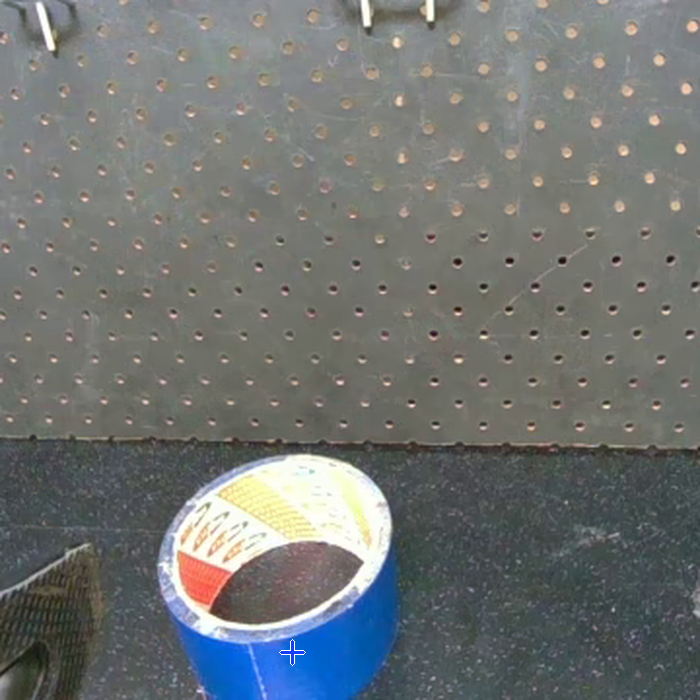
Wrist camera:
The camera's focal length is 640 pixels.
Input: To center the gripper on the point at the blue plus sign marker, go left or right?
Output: The answer is left.
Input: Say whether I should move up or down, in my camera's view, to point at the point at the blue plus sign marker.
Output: Go down to aim at the point at the blue plus sign marker.
